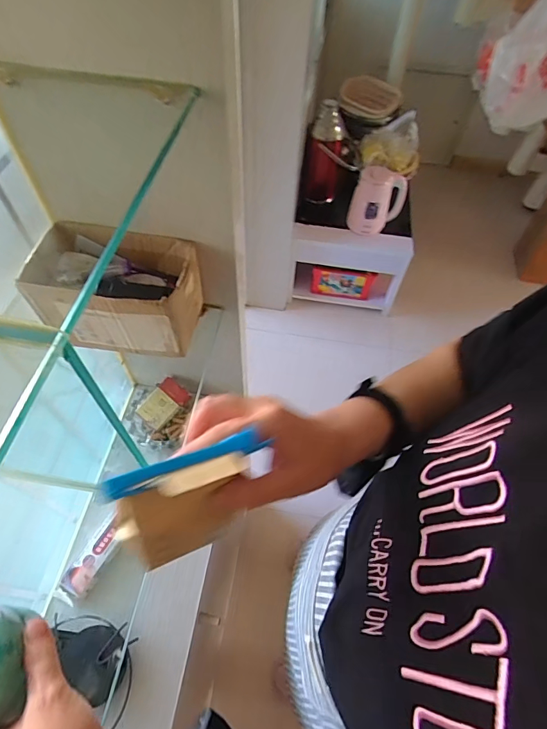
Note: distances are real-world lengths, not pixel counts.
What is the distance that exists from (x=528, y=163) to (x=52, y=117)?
225.5cm

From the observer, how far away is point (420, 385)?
0.423 meters

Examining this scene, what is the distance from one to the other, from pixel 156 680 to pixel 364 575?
399mm

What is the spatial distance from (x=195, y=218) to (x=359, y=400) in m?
0.277

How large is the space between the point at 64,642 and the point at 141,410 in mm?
350

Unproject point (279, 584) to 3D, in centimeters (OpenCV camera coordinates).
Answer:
(1.8, 66.6, 122.3)

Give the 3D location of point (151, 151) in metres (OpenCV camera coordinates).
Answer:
(-0.121, -0.212, 0.400)

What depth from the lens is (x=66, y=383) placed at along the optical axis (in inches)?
24.12

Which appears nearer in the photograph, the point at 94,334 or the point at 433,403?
the point at 433,403

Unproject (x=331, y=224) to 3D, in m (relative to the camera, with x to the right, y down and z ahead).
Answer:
(0.229, -0.552, 1.588)

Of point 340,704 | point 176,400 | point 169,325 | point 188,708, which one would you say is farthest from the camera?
point 188,708

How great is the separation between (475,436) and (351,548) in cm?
15.3

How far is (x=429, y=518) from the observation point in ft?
1.002

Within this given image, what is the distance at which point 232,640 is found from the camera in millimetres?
1131

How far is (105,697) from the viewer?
1.681 feet

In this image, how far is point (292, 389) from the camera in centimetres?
189.0

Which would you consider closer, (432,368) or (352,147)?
(432,368)

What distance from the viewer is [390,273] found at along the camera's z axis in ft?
5.266

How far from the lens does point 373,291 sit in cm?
170.3

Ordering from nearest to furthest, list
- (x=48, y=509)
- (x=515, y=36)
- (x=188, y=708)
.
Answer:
(x=48, y=509)
(x=188, y=708)
(x=515, y=36)

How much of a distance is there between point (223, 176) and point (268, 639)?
1234mm

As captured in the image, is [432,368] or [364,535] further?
[432,368]

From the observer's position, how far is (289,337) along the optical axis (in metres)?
1.706
